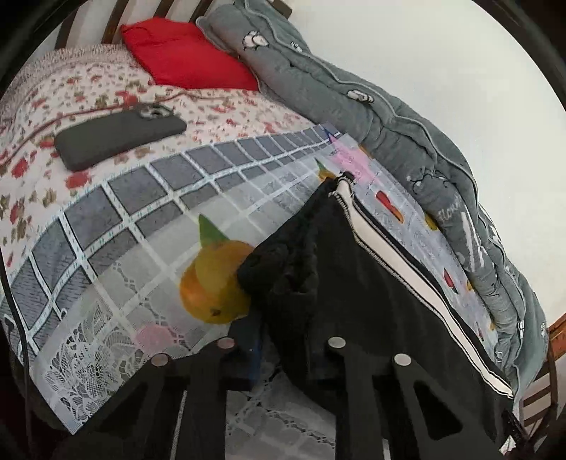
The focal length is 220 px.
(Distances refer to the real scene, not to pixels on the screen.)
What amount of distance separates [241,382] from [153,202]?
0.407ft

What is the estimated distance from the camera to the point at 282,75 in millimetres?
390

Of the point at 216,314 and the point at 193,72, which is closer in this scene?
the point at 216,314

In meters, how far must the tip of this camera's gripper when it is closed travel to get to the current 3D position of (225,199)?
0.090

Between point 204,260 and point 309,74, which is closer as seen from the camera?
point 204,260

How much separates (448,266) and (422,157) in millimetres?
284

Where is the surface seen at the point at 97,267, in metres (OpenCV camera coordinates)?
(-0.104, 0.012, 0.091)

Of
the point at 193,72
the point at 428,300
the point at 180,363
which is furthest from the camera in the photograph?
the point at 193,72

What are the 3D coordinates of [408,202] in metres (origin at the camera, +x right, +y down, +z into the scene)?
(0.296, -0.099, 0.434)

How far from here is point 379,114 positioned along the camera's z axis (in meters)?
0.435

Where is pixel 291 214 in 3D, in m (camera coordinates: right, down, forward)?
(0.011, -0.029, 0.201)

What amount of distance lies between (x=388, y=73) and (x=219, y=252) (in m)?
0.872

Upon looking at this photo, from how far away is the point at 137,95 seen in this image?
18.8 cm

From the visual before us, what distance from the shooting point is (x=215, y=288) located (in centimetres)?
12.1

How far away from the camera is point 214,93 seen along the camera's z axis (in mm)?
306

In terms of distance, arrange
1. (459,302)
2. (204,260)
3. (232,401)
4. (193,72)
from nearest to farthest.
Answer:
(232,401)
(204,260)
(193,72)
(459,302)

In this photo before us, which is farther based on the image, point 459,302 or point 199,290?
point 459,302

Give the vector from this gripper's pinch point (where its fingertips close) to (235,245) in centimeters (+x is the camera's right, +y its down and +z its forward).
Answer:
(-3.0, -3.5, 1.5)

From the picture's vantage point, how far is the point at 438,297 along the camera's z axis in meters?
0.243

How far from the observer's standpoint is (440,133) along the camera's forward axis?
1.382 feet

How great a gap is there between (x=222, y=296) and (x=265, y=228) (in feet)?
0.231

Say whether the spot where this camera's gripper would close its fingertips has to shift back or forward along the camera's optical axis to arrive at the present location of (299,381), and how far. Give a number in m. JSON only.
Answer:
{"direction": "back", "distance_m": 0.027}

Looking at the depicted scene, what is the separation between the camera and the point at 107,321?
0.083 m

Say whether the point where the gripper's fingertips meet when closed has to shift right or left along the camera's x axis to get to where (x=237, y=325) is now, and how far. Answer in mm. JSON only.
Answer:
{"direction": "left", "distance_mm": 19}

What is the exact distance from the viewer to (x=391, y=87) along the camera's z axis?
0.563 metres

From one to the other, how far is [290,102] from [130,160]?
0.429 metres

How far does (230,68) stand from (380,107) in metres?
0.369
